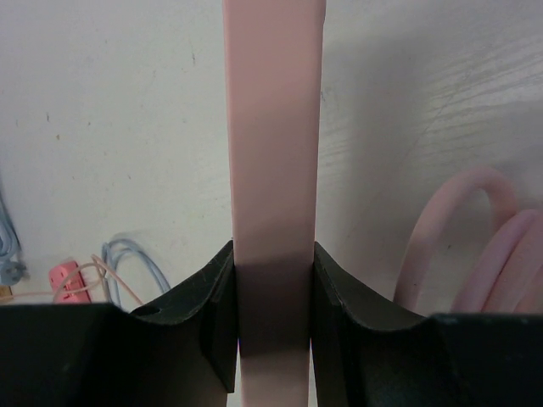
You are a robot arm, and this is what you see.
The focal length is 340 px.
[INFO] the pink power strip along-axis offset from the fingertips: 0.106 metres.
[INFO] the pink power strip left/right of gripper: Left.
